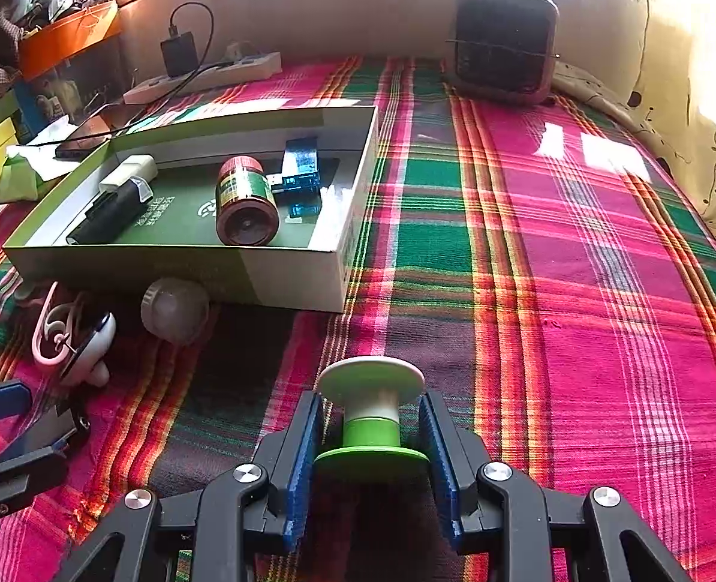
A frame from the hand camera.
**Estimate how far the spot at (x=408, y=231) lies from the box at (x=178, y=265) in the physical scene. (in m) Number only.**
0.12

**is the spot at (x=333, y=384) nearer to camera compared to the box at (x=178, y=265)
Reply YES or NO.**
YES

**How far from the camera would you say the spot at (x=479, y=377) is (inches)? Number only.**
5

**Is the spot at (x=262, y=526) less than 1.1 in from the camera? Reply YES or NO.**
NO

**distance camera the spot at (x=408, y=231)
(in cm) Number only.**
19

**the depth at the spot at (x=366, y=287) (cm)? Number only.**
17

